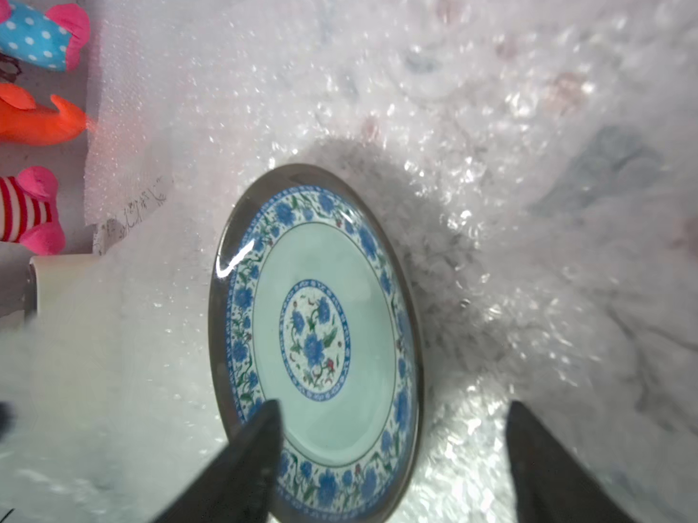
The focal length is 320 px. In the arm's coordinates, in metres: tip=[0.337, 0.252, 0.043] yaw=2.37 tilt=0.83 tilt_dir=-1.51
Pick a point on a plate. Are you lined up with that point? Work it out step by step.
Plate: pixel (312, 319)
Where the gripper would land if lowered straight down: (448, 389)
Gap right in the picture ~ -0.074 m
Gap up in the picture ~ 0.016 m
Picture right, in the arm's axes = (cos(yaw), sin(yaw)) = (cos(2.37), sin(2.37)) = (-0.717, 0.697)
Picture up, in the arm's axes = (-sin(yaw), cos(yaw)) = (-0.697, -0.717)
Move = gap right * picture right + gap up * picture up = -0.074 * (-0.717, 0.697) + 0.016 * (-0.697, -0.717) = (0.042, -0.063) m
New position = tip + move = (0.337, 0.252) + (0.042, -0.063) = (0.379, 0.189) m
Distance to move = sqrt(0.042**2 + (-0.063)**2) = 0.076 m
Lined up (within 0.02 m)? 0.076 >= 0.02, so no
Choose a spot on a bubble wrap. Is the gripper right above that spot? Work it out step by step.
Bubble wrap: pixel (586, 129)
Where the gripper would land if lowered straight down: (448, 389)
Gap right in the picture ~ 0.046 m
Gap up in the picture ~ 0.081 m
Picture right, in the arm's axes = (cos(yaw), sin(yaw)) = (cos(2.37), sin(2.37)) = (-0.717, 0.697)
Picture up, in the arm's axes = (-sin(yaw), cos(yaw)) = (-0.697, -0.717)
Move = gap right * picture right + gap up * picture up = 0.046 * (-0.717, 0.697) + 0.081 * (-0.697, -0.717) = (-0.089, -0.026) m
New position = tip + move = (0.337, 0.252) + (-0.089, -0.026) = (0.248, 0.226) m
Distance to move = sqrt((-0.089)**2 + (-0.026)**2) = 0.093 m
Lined up (within 0.02 m)? 0.093 >= 0.02, so no
